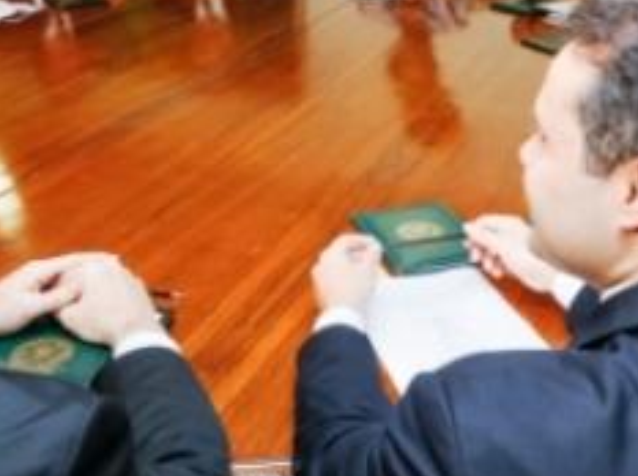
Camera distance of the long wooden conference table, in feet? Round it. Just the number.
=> 7
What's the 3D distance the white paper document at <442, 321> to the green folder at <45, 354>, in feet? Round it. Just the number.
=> 2
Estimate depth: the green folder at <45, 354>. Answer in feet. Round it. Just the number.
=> 5
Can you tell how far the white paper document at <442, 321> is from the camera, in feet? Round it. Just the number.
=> 5
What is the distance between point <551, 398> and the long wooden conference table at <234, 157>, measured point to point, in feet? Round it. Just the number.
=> 4
